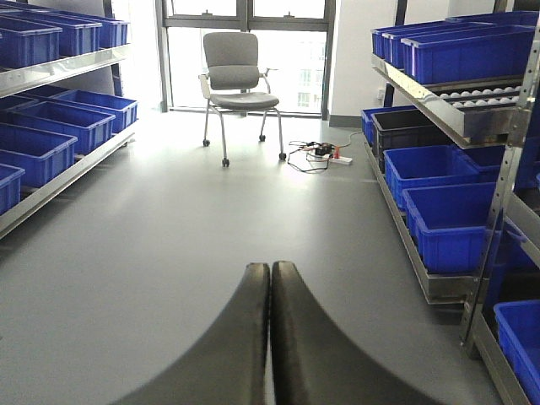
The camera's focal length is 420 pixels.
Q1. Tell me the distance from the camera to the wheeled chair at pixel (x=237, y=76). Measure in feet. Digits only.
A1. 10.7

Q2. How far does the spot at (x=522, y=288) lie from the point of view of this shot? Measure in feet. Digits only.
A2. 4.4

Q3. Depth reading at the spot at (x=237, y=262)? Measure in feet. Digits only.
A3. 6.1

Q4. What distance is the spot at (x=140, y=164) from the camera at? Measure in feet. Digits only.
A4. 9.7

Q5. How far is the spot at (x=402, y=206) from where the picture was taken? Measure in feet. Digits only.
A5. 5.9

